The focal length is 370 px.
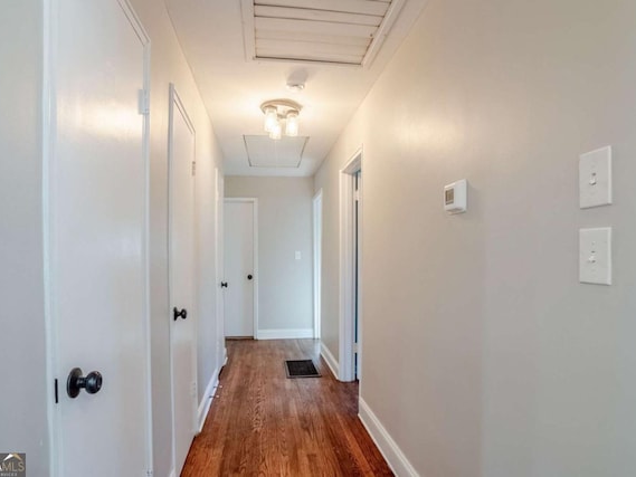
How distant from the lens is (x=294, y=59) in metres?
2.12

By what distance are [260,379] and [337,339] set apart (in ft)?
2.68

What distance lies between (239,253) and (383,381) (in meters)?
3.36

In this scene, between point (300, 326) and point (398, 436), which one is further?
point (300, 326)

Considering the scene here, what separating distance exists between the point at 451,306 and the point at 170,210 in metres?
1.35

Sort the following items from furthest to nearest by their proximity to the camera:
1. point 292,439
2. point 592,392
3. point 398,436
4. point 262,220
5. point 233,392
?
point 262,220, point 233,392, point 292,439, point 398,436, point 592,392

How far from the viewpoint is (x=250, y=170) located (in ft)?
16.2

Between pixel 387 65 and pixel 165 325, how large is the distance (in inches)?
73.8

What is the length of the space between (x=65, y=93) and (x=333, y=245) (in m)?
3.16

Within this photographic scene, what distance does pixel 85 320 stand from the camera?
91 centimetres

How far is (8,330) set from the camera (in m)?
0.67

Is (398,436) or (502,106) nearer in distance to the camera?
(502,106)

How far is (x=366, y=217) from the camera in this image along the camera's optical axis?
2723 mm

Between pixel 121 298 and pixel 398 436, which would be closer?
pixel 121 298

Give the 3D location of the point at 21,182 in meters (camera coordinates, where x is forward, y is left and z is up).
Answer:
(0.70, 0.57, 0.11)

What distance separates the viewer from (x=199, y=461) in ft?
6.97

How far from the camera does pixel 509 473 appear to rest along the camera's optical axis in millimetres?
1128

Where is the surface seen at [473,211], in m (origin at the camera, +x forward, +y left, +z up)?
(1.33, -0.55, 0.10)

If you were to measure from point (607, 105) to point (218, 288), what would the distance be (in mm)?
3322

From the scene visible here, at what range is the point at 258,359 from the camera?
13.7ft

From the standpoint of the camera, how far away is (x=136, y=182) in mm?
1321

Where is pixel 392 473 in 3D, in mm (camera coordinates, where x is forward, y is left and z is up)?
(2031, -408, -1281)

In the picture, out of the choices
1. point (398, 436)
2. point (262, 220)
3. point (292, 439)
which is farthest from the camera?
point (262, 220)
